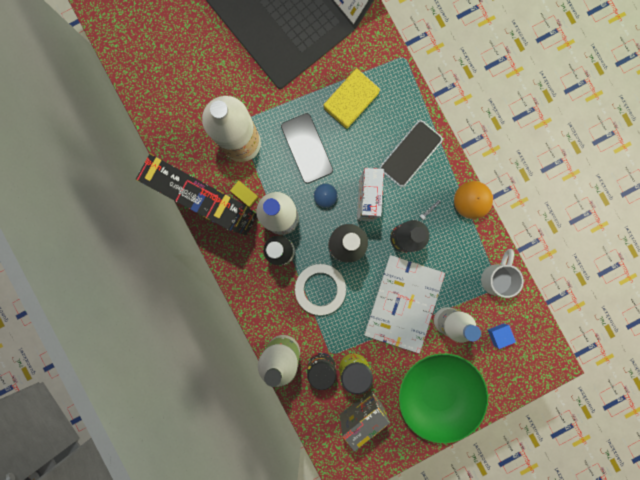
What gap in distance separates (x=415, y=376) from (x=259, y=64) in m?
0.780

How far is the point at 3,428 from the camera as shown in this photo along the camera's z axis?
1.899 m

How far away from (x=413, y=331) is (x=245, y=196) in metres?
0.480

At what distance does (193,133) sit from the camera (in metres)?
1.389

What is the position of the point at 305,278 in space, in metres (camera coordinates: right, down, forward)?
(-0.032, 0.085, 1.354)

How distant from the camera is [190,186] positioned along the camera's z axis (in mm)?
1101

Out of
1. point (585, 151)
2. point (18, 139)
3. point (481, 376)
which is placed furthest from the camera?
point (585, 151)

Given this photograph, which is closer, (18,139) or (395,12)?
(18,139)

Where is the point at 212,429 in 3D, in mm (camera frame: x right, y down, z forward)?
(-213, 375, 1214)

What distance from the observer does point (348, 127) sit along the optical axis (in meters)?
1.385

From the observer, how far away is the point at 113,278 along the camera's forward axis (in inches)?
43.75

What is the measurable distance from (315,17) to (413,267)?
0.605m

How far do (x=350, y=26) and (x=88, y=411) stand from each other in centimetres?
99.1

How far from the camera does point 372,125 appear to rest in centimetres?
138.9

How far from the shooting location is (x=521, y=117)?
230.5 cm

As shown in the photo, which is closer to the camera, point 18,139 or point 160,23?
point 18,139

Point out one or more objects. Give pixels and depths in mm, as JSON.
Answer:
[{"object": "sponge", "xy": [351, 98], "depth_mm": 1354}, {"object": "can", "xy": [355, 374], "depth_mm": 1251}]

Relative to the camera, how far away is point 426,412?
4.477 ft
